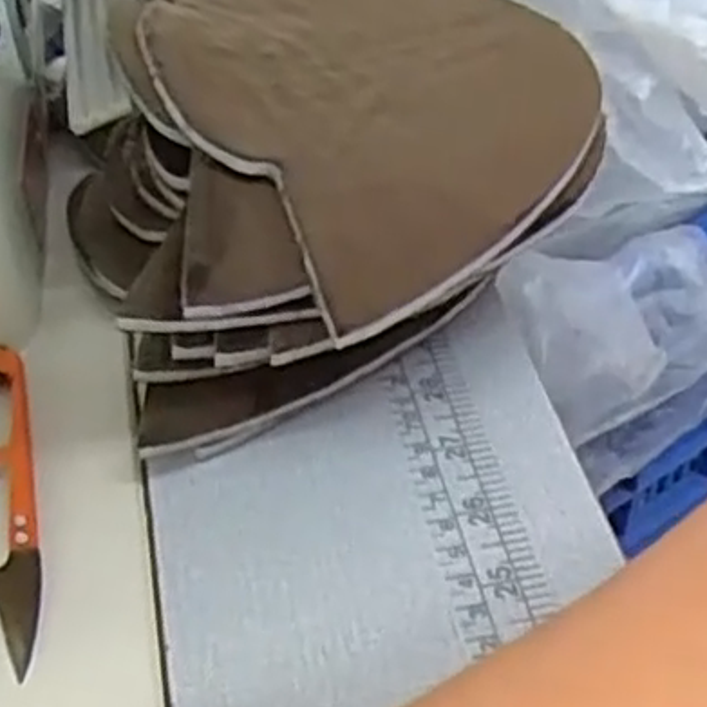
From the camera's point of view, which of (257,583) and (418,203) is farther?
(418,203)

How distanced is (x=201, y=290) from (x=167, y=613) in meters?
0.086

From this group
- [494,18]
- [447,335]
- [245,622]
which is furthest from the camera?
[494,18]

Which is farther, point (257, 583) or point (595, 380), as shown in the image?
point (595, 380)

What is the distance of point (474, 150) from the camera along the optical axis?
1.126 feet

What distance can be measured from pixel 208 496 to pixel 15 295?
99 mm

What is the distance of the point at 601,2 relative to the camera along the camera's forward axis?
538mm

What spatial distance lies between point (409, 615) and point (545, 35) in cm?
22.3

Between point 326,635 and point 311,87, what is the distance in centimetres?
17.9

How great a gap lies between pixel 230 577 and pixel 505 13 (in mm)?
233

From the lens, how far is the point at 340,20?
15.42 inches

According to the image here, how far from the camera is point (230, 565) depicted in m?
0.290

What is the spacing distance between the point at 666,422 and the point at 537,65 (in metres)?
0.356

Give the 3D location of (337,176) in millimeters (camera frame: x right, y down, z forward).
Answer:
(-5, -51, 324)

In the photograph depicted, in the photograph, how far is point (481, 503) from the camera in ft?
1.003

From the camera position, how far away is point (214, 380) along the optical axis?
0.320m

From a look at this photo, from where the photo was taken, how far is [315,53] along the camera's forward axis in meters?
0.374

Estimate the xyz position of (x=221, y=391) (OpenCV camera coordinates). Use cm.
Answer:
(-3.8, 1.1, 31.9)

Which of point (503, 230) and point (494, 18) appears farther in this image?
point (494, 18)

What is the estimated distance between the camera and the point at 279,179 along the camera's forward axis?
32.3 centimetres

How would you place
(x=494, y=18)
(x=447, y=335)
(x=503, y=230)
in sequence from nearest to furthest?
1. (x=503, y=230)
2. (x=447, y=335)
3. (x=494, y=18)

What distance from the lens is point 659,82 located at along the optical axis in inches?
22.52

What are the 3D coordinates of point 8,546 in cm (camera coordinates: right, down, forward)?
(-9.3, 5.2, 29.1)
